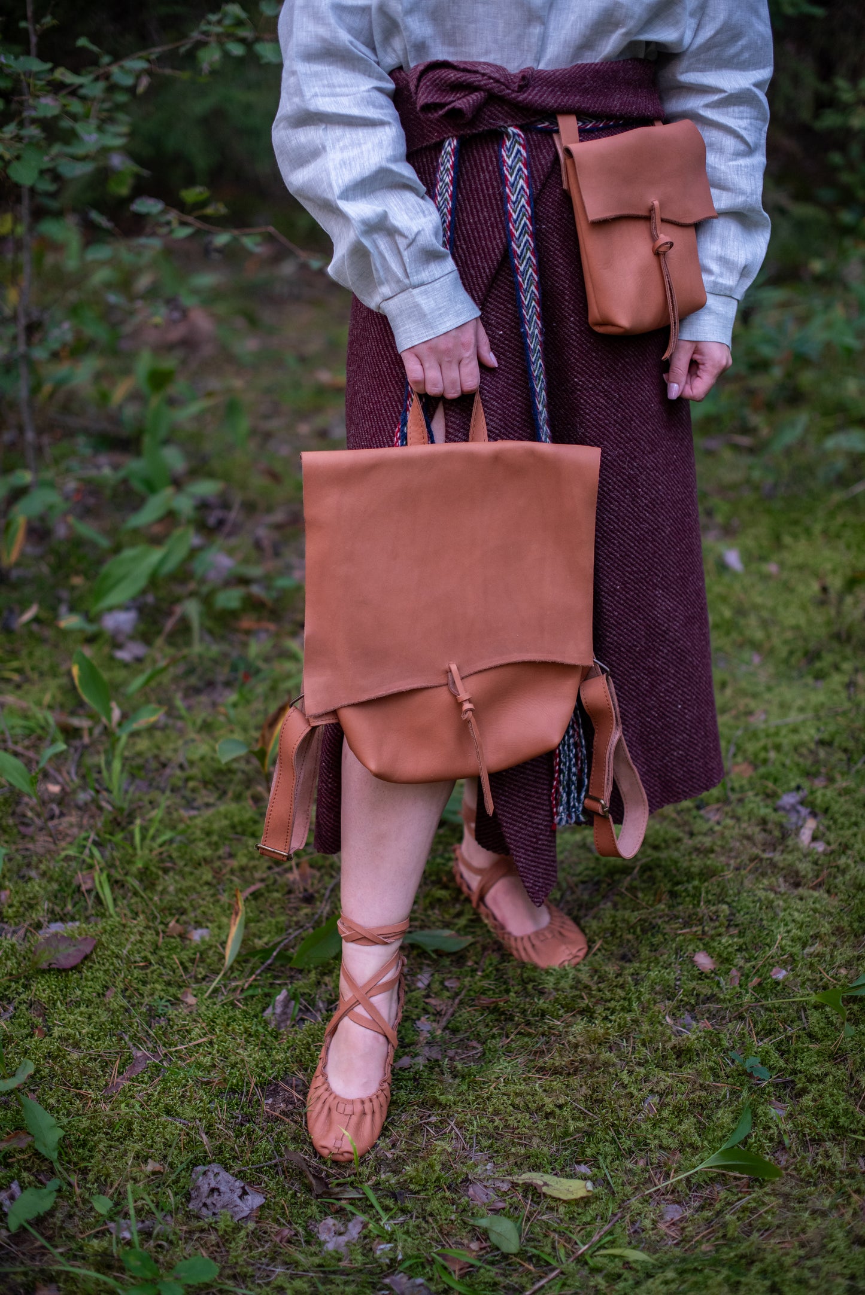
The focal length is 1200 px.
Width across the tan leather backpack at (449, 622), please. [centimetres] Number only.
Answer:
27.6
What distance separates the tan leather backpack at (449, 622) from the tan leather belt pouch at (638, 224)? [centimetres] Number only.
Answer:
43.7
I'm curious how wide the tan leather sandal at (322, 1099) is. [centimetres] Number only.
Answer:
7.8
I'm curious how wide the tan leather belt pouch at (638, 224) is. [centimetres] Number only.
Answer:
13.7
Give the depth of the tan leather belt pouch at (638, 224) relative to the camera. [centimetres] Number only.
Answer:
119.0
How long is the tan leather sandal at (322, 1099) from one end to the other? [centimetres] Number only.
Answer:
25.8
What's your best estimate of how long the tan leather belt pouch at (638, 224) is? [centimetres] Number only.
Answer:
22.5
